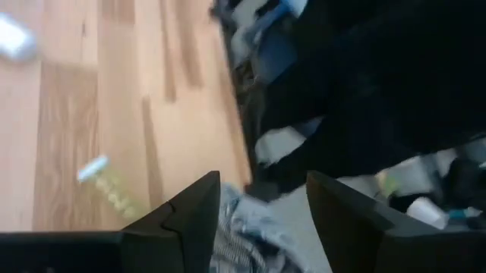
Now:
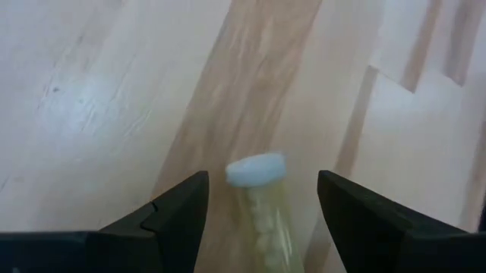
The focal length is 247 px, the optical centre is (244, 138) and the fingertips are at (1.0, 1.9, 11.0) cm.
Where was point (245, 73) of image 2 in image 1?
[66, 127]
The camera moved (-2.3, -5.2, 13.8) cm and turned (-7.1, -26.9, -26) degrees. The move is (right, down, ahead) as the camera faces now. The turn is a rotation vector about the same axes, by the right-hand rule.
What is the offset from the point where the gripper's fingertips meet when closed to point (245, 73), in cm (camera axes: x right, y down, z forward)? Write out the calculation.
Match in image 1: (66, 127)
Lens distortion: small, but the shift is too small to rely on once the turn is undone
Estimated depth ≈ 12.9 cm
Right of the camera = (x - centre x) × depth / focal length = (245 - 244) × 12.9 / 247 = 0.1 cm
Down from the camera = (y - centre y) × depth / focal length = (73 - 138) × 12.9 / 247 = -3.4 cm
Offset = (right, down, depth) - fingertips = (0.1, -3.4, 12.9) - (1.0, 1.9, 11.0) = (-0.9, -5.3, 1.9) cm
If I closed now, would that point be between the fingertips? no
